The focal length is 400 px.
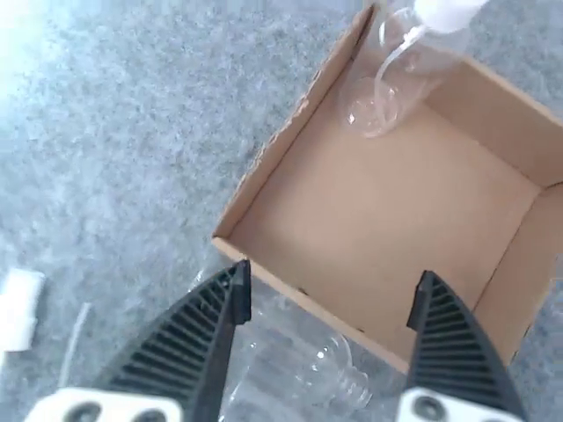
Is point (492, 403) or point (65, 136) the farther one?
point (65, 136)

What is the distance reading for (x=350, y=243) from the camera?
0.242 metres

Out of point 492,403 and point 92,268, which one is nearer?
point 492,403

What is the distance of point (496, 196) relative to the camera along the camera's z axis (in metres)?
0.251

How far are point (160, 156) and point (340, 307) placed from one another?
0.463 ft

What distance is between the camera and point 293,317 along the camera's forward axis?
0.764ft

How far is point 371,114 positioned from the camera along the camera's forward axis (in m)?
0.243

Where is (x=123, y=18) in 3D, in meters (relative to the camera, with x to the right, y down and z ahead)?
(-0.104, -0.121, 0.248)

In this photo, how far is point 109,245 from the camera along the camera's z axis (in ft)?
0.759

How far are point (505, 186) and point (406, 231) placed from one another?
7.1 centimetres

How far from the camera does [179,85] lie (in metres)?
0.245

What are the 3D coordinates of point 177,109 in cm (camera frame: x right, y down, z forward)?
(-6.9, -6.3, 24.3)

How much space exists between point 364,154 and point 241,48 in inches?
4.03

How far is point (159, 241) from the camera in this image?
0.766 feet

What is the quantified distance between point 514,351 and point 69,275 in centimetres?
24.1

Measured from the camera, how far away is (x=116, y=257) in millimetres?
231

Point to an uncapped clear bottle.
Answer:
(300, 375)
